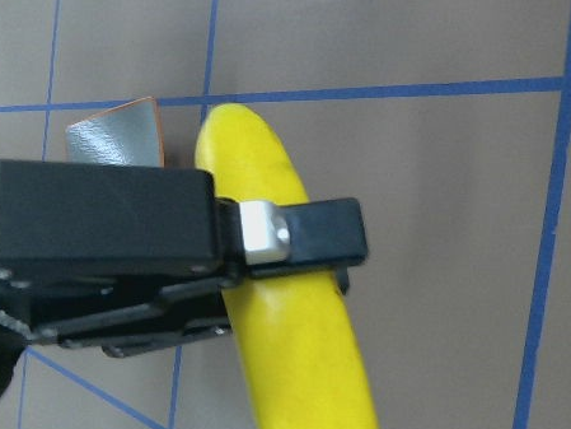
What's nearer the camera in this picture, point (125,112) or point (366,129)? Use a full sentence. Of the two, point (125,112) and point (366,129), the one nearest the camera is point (366,129).
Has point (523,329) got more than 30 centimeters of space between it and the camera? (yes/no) yes
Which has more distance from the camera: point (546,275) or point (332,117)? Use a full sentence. Seen from the camera, of point (332,117) and point (546,275) the further one is point (332,117).
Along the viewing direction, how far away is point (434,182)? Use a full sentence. Point (434,182) is at a depth of 48.2 centimeters.
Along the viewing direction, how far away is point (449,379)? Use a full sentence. The estimated depth of point (449,379) from the camera is 46.8 centimeters.
